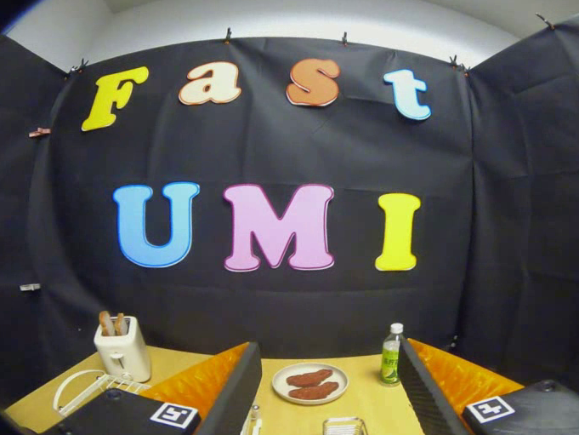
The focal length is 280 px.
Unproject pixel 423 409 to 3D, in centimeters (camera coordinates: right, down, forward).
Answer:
(5.1, 8.9, 7.6)

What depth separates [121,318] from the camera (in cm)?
64.6

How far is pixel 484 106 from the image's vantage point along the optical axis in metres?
0.860

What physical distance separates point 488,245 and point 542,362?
0.545 meters

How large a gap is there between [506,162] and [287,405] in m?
1.126

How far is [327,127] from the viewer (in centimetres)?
89.8

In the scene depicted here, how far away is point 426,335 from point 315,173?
0.796m

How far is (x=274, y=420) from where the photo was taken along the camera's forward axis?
18.10 inches

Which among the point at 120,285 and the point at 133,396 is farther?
the point at 120,285

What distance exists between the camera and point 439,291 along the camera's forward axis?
0.880m

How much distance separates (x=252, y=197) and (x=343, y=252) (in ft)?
1.144

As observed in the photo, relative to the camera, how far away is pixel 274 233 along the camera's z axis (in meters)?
0.858

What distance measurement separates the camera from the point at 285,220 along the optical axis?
0.864m

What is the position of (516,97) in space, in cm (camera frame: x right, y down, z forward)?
(81.5, -54.8, 68.6)

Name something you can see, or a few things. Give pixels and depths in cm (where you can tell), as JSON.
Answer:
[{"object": "green-labelled bottle", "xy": [391, 355], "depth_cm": 54.7}, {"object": "white dish rack", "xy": [90, 388]}]

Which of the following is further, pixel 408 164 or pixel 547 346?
pixel 408 164

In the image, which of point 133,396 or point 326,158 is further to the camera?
point 326,158

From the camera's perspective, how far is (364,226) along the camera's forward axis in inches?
34.66
